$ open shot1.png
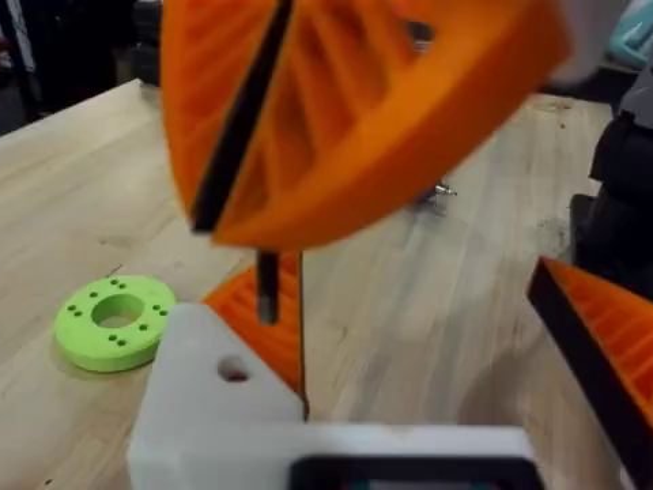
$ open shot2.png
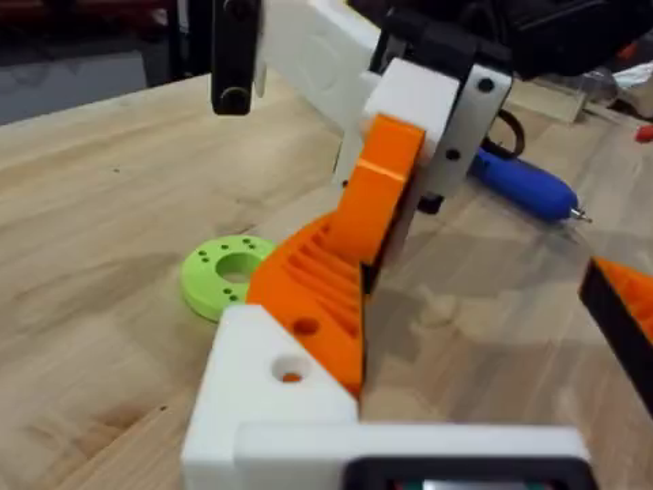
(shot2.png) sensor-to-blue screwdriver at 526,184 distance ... 532 millimetres
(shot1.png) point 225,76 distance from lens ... 111 millimetres
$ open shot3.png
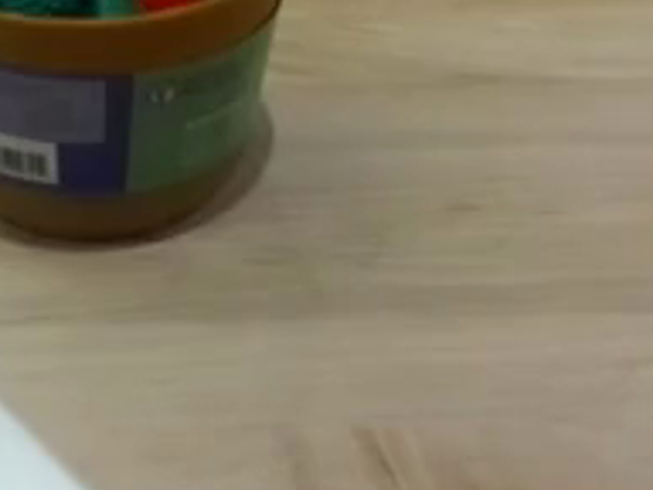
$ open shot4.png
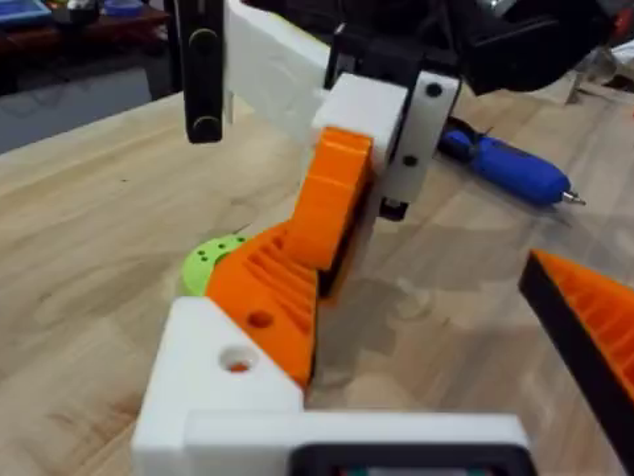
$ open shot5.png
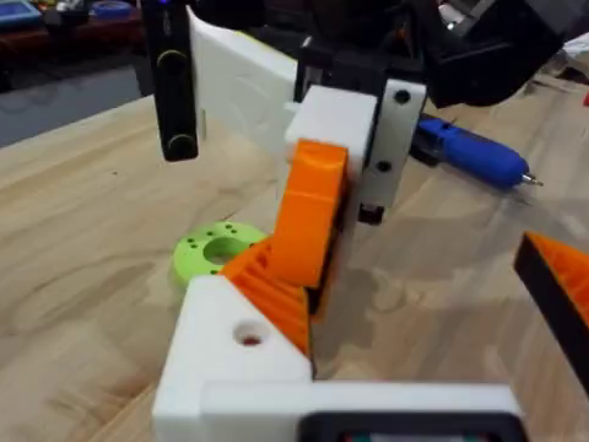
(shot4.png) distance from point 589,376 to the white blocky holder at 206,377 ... 100 millimetres
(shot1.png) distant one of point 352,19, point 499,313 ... point 499,313
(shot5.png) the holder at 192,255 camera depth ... 393 millimetres
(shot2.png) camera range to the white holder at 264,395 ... 107 millimetres
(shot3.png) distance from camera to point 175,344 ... 404 millimetres
